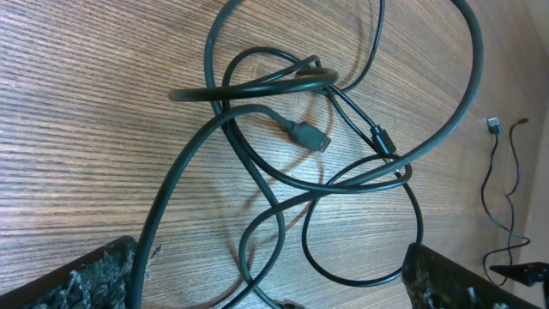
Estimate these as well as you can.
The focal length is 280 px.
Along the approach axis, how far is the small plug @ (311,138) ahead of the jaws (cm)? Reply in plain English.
It's 10.7 centimeters.
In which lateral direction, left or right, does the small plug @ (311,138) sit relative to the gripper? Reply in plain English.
For the small plug @ (311,138), it's right.
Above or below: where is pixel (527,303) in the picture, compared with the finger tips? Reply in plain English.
In the picture, pixel (527,303) is below the finger tips.
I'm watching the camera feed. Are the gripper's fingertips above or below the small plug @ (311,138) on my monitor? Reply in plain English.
In the image, the gripper's fingertips are below the small plug @ (311,138).
